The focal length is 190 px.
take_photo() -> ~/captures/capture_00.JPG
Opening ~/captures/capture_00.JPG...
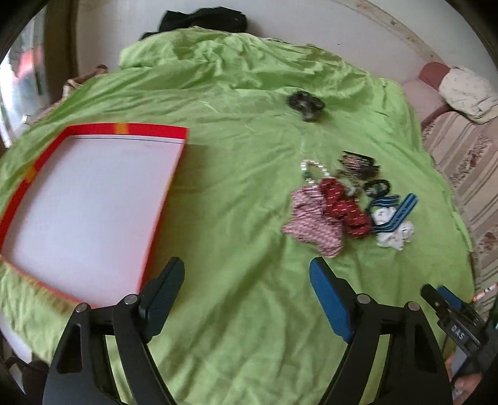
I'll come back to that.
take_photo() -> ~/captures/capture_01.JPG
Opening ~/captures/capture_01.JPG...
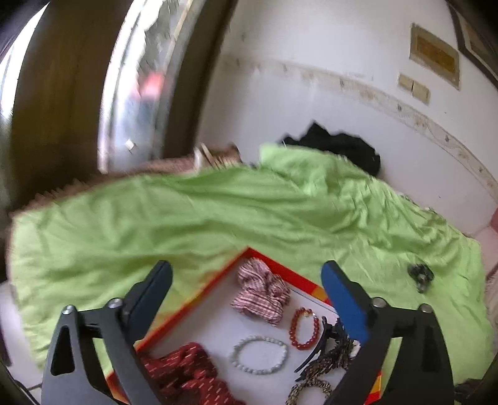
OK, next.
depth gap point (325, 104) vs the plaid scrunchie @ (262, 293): 53.1 cm.
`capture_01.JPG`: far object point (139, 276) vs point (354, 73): Point (354, 73).
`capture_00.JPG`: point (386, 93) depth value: 43.9 cm.
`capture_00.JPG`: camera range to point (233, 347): 13.0 cm.
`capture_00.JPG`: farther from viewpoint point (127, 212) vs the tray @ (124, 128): The tray @ (124, 128).
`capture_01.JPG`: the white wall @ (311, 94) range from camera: 75.8 cm.
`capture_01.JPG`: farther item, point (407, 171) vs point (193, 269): Point (407, 171).
